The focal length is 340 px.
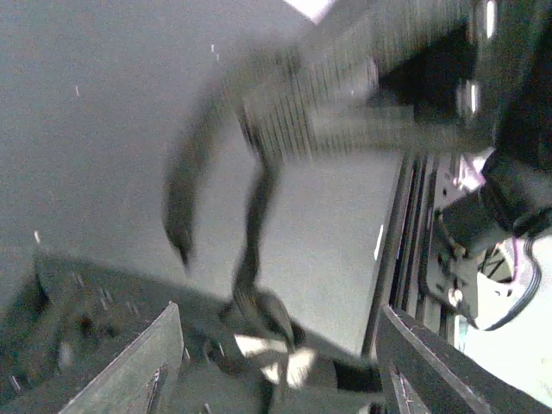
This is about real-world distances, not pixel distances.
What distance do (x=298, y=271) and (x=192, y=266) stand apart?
90 mm

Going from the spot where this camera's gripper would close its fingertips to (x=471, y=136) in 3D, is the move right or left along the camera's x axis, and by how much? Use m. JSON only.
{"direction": "right", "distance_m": 0.059}

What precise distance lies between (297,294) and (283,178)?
11.5 cm

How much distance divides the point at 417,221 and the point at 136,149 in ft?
0.992

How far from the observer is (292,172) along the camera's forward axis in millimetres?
342

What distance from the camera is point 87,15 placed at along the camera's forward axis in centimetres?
32.6

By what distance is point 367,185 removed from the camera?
38.7cm

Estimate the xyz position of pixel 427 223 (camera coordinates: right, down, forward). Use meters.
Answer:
(0.172, 0.016, 0.386)

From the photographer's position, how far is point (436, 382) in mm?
62

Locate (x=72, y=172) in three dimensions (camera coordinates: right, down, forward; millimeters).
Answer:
(-148, -27, 243)

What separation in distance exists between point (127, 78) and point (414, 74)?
0.277 m

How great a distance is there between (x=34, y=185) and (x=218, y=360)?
0.564 ft

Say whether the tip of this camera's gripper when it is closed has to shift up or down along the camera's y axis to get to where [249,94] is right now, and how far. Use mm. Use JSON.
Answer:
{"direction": "up", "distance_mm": 61}

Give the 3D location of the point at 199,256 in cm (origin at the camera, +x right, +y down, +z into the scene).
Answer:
(-5.8, 3.5, 25.4)

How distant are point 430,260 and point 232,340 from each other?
25.0 cm

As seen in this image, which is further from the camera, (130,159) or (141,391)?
(130,159)

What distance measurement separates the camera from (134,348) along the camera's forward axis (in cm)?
6.8

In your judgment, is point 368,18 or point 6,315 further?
point 6,315

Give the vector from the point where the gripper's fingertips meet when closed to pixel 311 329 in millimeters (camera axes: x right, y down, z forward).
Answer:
(27, 61, 170)

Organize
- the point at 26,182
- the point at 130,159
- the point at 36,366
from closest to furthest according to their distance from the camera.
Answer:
1. the point at 36,366
2. the point at 26,182
3. the point at 130,159

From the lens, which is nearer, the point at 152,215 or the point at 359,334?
the point at 152,215

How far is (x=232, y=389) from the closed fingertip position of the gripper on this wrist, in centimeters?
9.9

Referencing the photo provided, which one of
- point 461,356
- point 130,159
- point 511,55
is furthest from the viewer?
point 130,159

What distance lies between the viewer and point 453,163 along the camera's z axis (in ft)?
1.585

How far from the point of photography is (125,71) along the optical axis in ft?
1.021

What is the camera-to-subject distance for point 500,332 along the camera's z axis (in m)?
0.357

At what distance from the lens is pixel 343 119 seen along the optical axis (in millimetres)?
97
